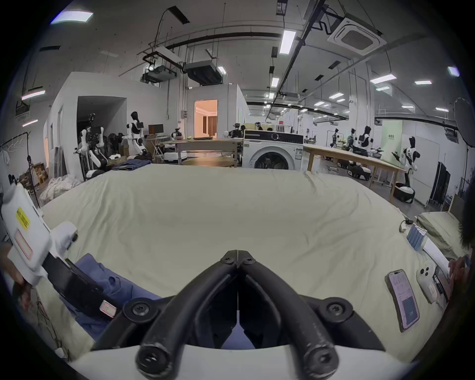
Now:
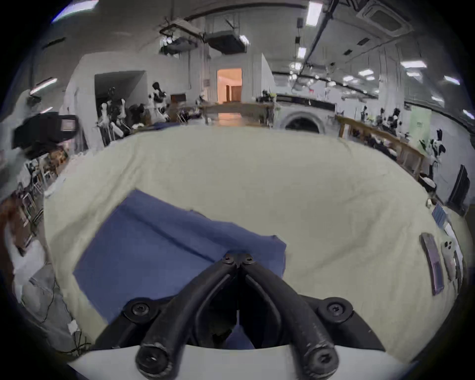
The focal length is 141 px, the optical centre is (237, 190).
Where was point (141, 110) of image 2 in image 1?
[119, 140]
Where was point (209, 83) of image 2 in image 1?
[186, 114]
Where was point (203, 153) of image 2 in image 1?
[164, 209]
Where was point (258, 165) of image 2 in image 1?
[212, 225]
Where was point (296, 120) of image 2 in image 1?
[266, 154]
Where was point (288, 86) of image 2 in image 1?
[262, 115]
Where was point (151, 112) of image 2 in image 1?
[129, 143]
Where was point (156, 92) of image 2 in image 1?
[135, 122]
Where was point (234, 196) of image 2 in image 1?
[183, 265]
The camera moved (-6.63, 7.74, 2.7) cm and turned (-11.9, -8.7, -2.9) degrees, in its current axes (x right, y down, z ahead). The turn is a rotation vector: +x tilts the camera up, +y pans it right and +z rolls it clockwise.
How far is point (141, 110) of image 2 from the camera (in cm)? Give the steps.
Same point in image 1: (119, 140)
Lens distortion: too large to triangulate
Depth ≈ 319.1 cm
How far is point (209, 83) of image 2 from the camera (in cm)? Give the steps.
Same point in image 1: (186, 114)
Lens distortion: too large to triangulate
Depth ≈ 511.7 cm
